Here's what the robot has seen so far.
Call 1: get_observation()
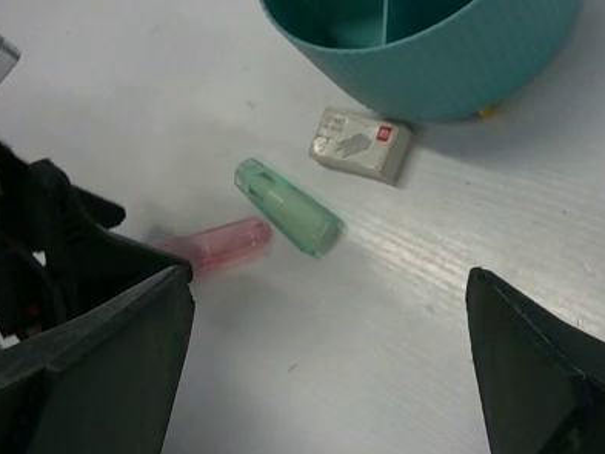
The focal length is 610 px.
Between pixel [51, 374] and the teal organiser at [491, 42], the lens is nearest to pixel [51, 374].
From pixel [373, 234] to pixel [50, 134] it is 330 mm.
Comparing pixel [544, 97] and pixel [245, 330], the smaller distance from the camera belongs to pixel [544, 97].
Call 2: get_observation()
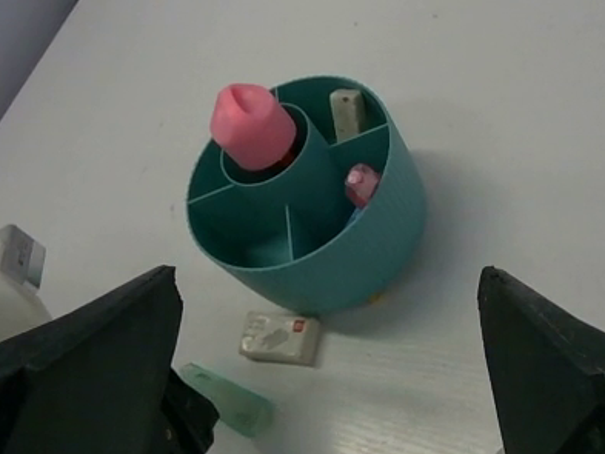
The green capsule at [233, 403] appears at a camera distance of 417 mm.
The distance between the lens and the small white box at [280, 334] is 420 mm.
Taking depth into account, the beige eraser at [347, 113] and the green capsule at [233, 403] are 210 mm apart.
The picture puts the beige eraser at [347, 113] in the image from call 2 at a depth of 397 mm.
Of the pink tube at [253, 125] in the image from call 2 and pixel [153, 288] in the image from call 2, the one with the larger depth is the pink tube at [253, 125] in the image from call 2.
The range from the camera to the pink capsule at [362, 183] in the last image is 332 mm.
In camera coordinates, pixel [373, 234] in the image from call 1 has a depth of 326 mm.
